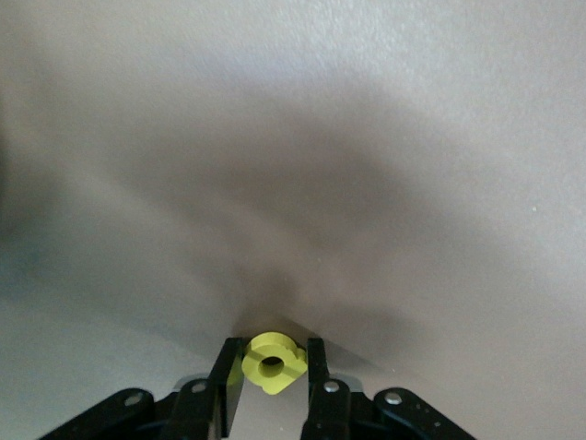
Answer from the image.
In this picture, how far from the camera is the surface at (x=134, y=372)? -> 6.6 in.
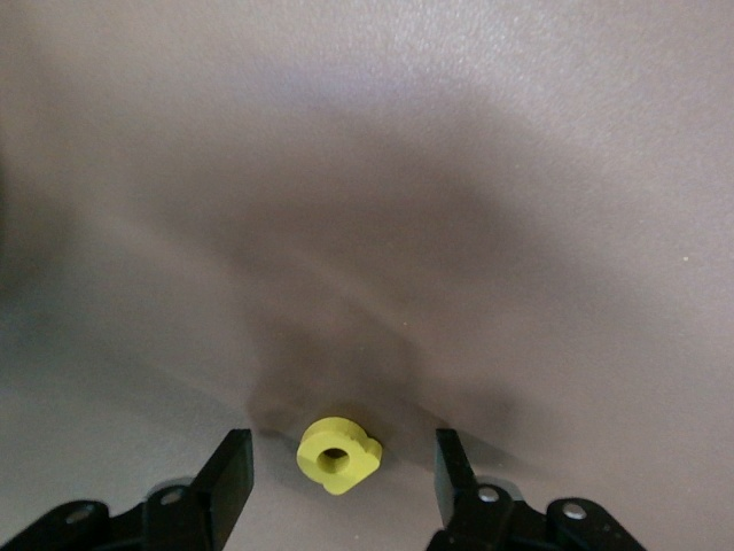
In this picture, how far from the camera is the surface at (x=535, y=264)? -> 5.0 in.
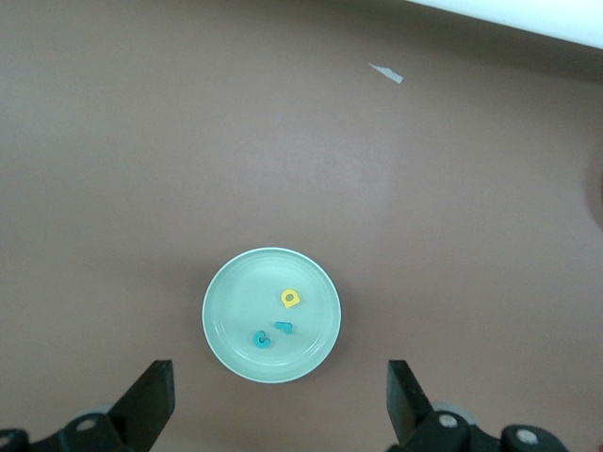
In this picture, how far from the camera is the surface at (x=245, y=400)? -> 21.7 in.
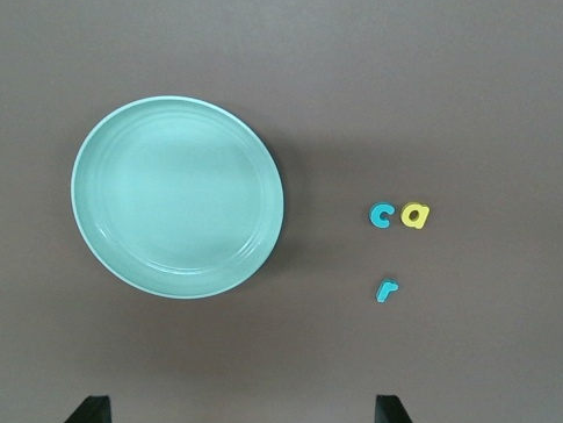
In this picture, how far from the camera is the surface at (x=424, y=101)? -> 16.5 in.
